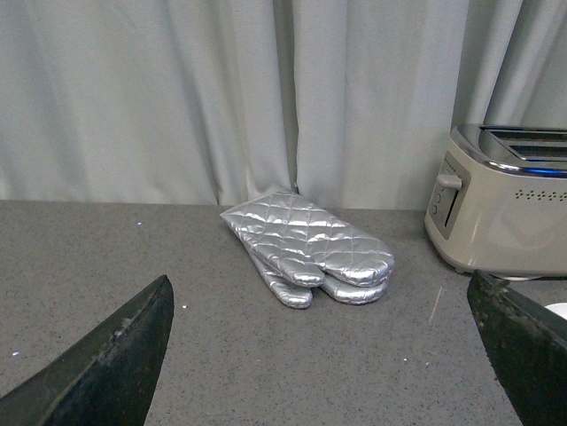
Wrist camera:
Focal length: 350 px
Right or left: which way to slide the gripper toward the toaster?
right
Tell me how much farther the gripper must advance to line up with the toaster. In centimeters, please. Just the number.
32.2
